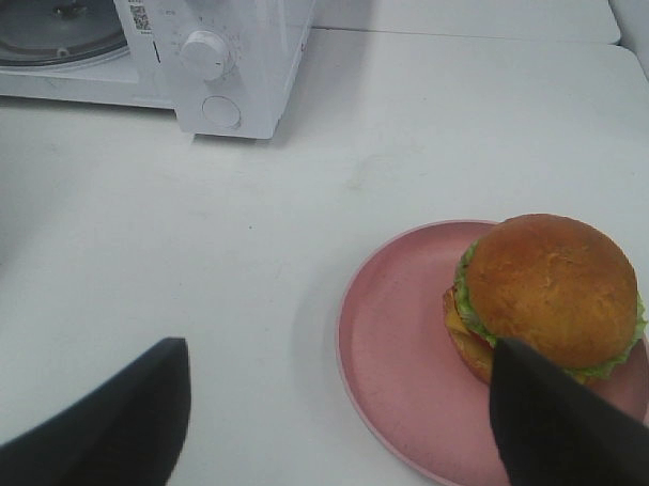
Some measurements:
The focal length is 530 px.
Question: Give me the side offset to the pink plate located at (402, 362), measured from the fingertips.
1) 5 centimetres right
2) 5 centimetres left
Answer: 1) 5 centimetres right

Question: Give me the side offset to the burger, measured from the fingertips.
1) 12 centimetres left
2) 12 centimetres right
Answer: 2) 12 centimetres right

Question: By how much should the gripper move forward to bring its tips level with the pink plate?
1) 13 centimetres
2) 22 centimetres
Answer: 2) 22 centimetres

